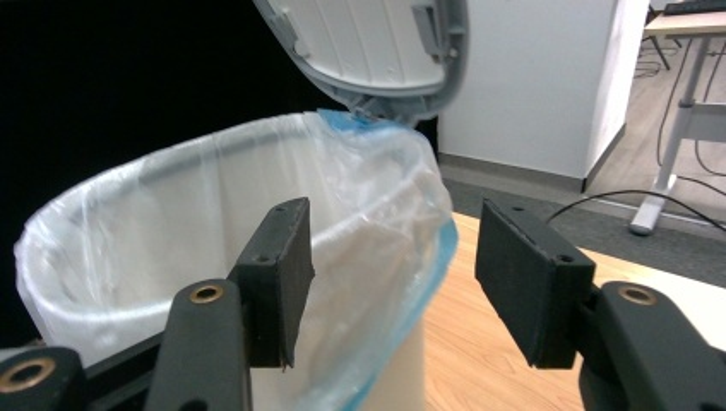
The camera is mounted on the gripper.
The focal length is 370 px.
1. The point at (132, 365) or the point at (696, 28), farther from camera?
The point at (696, 28).
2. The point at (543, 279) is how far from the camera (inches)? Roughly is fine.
About 3 inches.
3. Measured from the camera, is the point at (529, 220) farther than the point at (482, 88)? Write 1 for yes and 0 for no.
0
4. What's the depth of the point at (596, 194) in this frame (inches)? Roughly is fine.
About 63 inches.
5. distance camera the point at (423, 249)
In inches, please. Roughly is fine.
About 8 inches.
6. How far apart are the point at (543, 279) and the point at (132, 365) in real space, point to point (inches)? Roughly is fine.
About 3 inches.
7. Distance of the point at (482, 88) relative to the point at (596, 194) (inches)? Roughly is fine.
About 27 inches.
